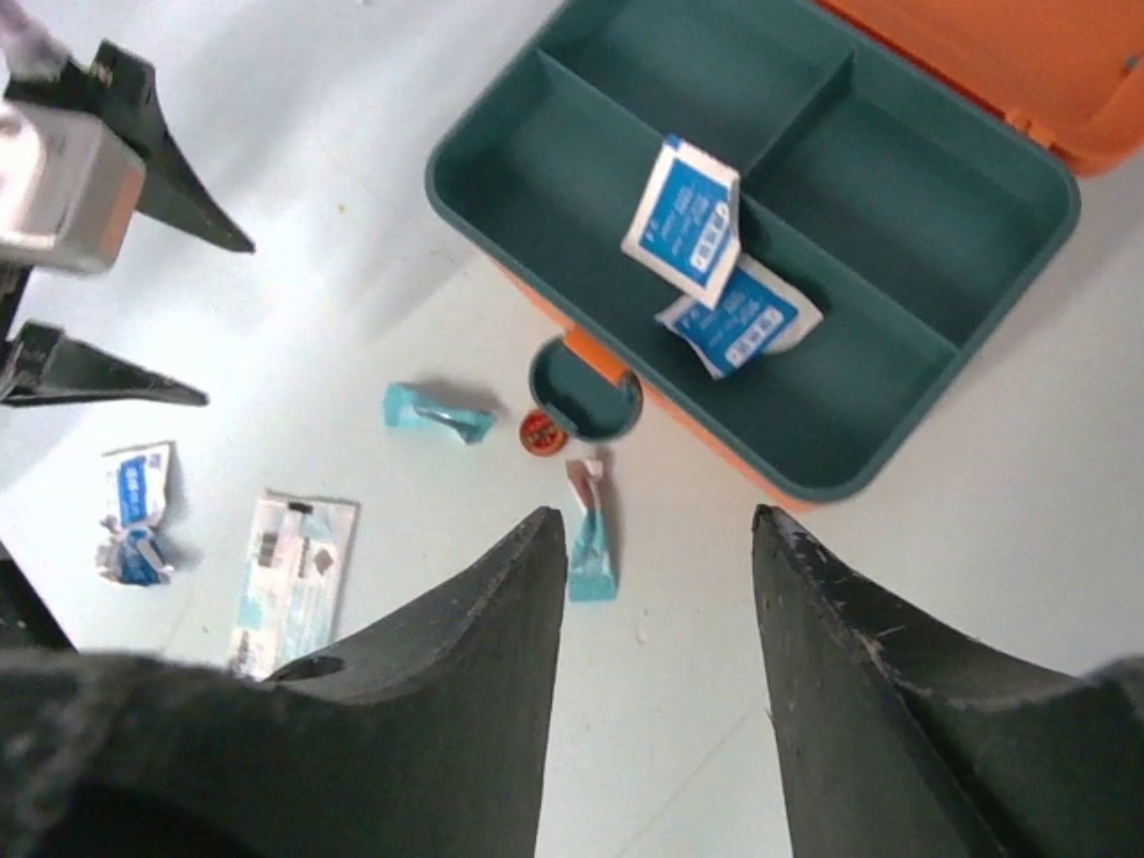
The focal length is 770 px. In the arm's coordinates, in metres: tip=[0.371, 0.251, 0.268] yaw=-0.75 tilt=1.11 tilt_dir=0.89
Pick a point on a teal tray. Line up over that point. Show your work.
Teal tray: pixel (900, 197)
Where the gripper would land: (728, 570)
Offset right in the image ≈ 0.076 m
Offset up in the image ≈ 0.141 m
Image right, in the arm's axes = (cos(yaw), sin(yaw)) = (cos(-0.75), sin(-0.75)) = (0.732, -0.682)
Image up, in the arm's axes = (-sin(yaw), cos(yaw)) = (0.682, 0.732)
Move = offset right × image right + offset up × image up = 0.076 × (0.732, -0.682) + 0.141 × (0.682, 0.732) = (0.152, 0.051) m
New position = tip + move = (0.371, 0.251) + (0.152, 0.051) = (0.523, 0.302) m
Length of the move = √(0.152² + 0.051²) = 0.160 m
Lined up before the move (within 0.02 m)? 0.160 ≥ 0.02, so no
